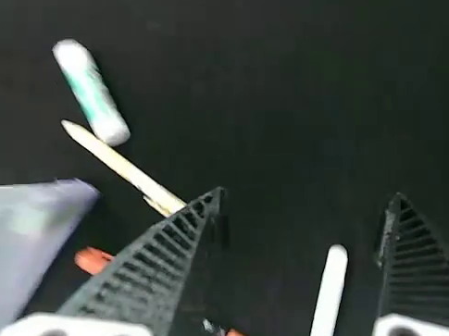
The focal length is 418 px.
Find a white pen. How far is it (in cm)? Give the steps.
Location: (325, 301)
Edges: (316, 301), (339, 306)
Apparent size = √((339 - 316)² + (306 - 301)²) = 24 px
True size ≈ 1.4 cm
Depth = focal length × true size / apparent size = 418 × 1.4 / 24 = 24.4 cm
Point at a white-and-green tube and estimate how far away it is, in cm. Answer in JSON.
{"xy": [91, 94], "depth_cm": 31.4}
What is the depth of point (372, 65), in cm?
28.7
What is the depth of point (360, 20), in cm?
29.5
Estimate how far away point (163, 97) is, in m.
0.326
